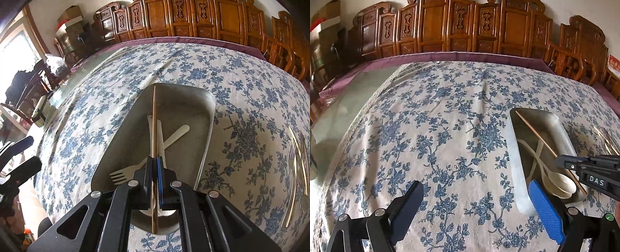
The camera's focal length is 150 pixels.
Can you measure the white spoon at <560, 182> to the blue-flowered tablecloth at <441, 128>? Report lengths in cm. 26.6
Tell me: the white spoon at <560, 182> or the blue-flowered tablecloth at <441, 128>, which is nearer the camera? white spoon
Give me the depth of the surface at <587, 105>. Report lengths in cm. 44.4
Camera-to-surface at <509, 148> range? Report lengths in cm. 26.4
